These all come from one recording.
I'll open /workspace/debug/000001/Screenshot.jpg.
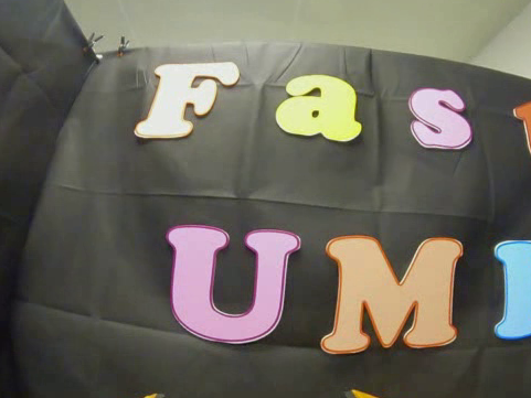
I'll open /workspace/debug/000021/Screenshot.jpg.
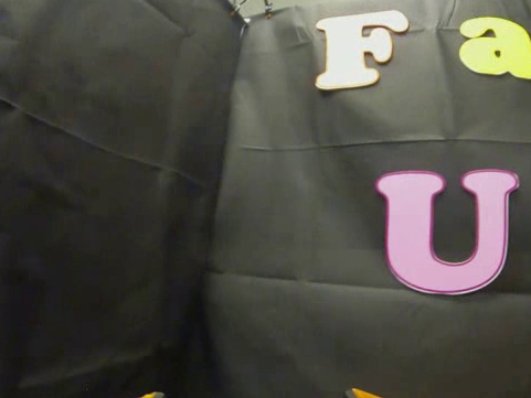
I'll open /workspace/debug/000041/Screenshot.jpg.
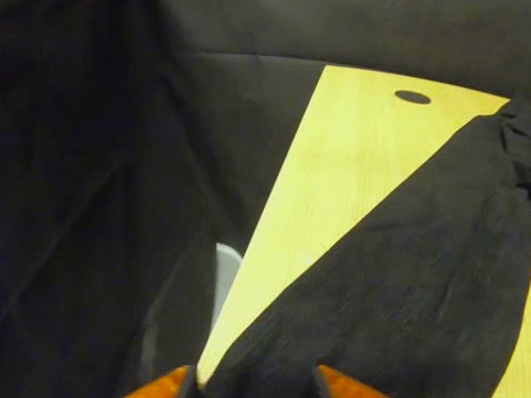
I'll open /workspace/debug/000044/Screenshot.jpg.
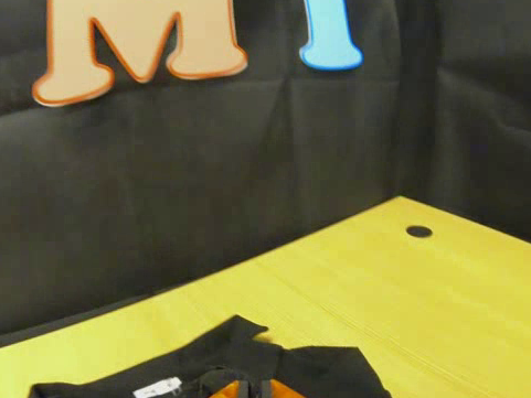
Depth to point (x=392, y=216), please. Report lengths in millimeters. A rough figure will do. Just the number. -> 736
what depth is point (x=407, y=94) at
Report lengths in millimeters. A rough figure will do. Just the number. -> 716
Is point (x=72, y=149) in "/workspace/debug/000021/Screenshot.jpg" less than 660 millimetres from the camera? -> Yes.
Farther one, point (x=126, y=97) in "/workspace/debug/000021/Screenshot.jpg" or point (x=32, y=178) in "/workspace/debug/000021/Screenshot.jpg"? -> point (x=126, y=97) in "/workspace/debug/000021/Screenshot.jpg"
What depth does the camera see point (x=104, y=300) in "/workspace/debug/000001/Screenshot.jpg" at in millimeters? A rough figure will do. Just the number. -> 726
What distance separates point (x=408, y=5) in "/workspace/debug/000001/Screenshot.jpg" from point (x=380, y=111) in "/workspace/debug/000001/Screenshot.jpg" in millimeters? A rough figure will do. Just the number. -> 1410
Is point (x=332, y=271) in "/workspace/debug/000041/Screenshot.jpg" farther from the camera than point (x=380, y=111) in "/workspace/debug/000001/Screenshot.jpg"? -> No.
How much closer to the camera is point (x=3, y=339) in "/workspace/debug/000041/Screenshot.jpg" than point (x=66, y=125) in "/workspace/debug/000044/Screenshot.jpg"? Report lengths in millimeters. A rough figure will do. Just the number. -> 133
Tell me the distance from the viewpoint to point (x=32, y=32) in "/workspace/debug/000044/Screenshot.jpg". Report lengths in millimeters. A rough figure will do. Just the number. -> 340
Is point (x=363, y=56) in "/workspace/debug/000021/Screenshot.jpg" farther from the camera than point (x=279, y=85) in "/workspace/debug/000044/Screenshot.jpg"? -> Yes.
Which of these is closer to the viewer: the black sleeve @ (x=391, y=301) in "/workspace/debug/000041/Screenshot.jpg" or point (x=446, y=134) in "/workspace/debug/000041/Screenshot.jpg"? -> black sleeve @ (x=391, y=301) in "/workspace/debug/000041/Screenshot.jpg"
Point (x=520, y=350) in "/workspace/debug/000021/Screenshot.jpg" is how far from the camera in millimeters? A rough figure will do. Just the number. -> 523
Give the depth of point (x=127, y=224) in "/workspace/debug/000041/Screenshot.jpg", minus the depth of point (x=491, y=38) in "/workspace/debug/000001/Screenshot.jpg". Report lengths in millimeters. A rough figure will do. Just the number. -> -1069
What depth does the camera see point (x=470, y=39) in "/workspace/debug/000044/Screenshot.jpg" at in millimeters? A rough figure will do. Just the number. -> 593
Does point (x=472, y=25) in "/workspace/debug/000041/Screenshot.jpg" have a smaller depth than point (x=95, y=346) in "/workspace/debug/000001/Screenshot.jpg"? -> Yes.
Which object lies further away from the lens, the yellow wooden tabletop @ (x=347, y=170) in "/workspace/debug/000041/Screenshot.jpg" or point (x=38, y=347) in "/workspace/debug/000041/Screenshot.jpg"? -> point (x=38, y=347) in "/workspace/debug/000041/Screenshot.jpg"
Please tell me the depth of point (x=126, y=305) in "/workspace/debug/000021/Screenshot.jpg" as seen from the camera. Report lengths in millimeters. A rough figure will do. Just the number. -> 506
